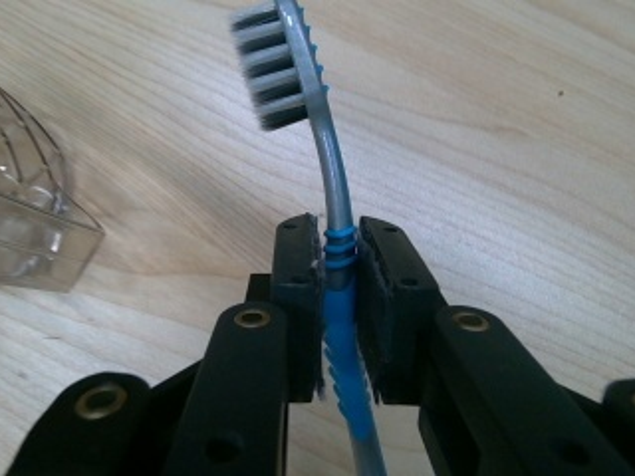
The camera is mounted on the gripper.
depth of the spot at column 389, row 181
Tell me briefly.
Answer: Estimated at 16.1 centimetres.
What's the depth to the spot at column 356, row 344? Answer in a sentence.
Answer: Its depth is about 9.9 centimetres.
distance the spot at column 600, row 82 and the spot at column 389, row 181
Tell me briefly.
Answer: Estimated: 9.3 centimetres.
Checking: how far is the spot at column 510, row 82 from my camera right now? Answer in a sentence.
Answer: It's roughly 17.1 centimetres from the lens.
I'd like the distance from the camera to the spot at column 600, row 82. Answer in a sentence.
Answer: It's roughly 17.1 centimetres from the lens.
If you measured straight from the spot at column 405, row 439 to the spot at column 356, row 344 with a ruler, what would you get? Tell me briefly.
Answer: Straight line: 6.4 centimetres.
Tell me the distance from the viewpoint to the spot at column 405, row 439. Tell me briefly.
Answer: 14.2 centimetres from the camera.
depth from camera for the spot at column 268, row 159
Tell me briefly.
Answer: About 16.3 centimetres from the camera.
